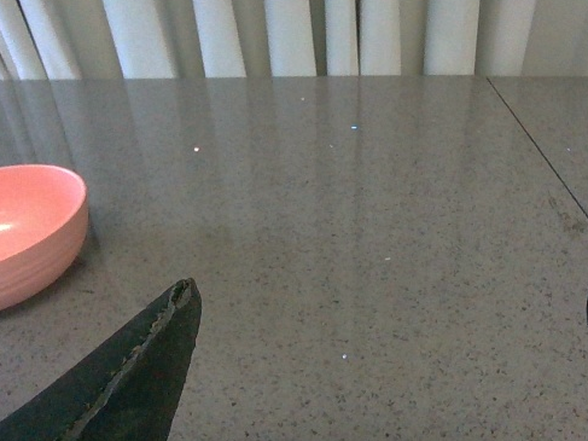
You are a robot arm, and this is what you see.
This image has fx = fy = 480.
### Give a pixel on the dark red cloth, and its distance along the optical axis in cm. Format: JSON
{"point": null, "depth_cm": null}

